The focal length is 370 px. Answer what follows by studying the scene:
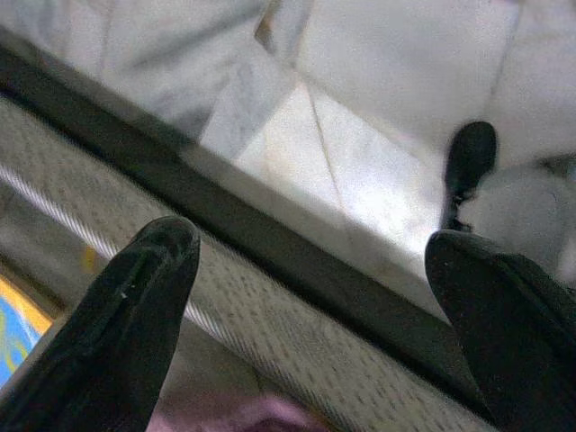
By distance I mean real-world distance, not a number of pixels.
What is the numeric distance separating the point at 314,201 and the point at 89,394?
59.0 centimetres

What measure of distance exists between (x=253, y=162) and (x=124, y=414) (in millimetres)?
605

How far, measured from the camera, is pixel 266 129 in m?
0.641

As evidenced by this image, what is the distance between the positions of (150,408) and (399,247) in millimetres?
572

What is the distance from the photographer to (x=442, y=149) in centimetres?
56.7

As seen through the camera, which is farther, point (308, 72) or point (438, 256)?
point (308, 72)

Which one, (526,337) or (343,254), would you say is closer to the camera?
(526,337)

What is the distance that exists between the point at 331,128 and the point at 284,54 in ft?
0.477

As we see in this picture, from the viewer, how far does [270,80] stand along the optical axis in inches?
24.51

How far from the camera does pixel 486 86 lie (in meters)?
0.538

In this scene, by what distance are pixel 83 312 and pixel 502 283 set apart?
0.077 m

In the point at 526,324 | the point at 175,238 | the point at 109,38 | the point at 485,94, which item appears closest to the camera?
the point at 526,324

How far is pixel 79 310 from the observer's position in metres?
0.064

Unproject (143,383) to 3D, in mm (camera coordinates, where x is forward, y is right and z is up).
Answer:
(73, -29, -33)

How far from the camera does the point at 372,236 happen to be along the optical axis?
0.619 m

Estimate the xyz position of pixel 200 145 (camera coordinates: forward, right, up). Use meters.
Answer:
(0.680, -0.166, 0.132)

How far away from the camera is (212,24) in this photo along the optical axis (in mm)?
625

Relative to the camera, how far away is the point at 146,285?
2.70 inches

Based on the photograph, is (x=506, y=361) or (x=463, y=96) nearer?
(x=506, y=361)

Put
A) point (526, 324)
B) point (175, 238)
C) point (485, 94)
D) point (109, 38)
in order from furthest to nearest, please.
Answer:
point (109, 38) → point (485, 94) → point (175, 238) → point (526, 324)

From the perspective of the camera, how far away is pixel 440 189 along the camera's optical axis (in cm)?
57.4

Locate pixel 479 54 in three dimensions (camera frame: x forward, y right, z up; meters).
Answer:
(0.536, 0.280, 0.239)
